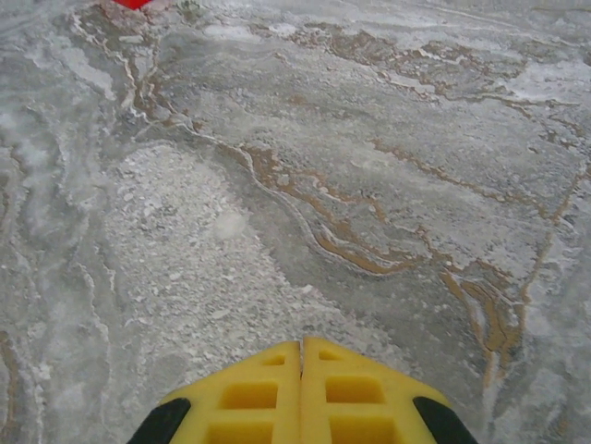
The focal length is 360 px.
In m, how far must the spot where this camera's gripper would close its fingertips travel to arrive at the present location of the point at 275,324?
0.023

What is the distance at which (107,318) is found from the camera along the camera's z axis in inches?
4.76

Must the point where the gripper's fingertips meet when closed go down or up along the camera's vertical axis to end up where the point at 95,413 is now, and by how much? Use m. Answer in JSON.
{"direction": "down", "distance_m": 0.021}

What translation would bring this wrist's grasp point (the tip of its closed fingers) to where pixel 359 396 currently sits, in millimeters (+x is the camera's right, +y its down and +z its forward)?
(12, 0, -20)

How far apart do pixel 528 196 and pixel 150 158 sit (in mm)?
155

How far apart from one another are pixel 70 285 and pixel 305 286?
3.34 inches

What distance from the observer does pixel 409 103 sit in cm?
16.6

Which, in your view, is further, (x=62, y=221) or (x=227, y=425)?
(x=62, y=221)

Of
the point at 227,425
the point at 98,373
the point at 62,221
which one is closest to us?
the point at 227,425

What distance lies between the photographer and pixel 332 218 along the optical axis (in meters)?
0.135

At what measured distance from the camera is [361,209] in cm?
13.6

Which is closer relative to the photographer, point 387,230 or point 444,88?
point 387,230

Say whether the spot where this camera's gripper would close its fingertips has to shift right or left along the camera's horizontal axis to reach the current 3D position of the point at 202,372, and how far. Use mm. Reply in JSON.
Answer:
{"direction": "left", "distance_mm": 30}

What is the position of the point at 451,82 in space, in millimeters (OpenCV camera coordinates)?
(74, -67, 171)

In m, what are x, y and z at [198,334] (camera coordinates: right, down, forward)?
(-0.032, 0.036, 0.115)

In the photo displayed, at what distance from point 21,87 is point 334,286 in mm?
210

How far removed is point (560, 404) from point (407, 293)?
0.048m

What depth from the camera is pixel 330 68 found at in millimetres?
185

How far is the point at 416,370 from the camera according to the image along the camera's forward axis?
10.4 centimetres

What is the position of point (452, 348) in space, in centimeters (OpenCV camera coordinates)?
(4.6, 3.7, 10.6)

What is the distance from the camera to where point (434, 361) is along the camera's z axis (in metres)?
0.105

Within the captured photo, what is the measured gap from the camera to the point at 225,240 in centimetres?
13.4

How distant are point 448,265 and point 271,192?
0.230ft

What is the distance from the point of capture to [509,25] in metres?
0.192

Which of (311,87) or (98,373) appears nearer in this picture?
(98,373)

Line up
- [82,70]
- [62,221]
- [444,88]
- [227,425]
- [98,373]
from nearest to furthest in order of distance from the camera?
[227,425] < [98,373] < [62,221] < [444,88] < [82,70]

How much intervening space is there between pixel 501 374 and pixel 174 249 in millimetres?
113
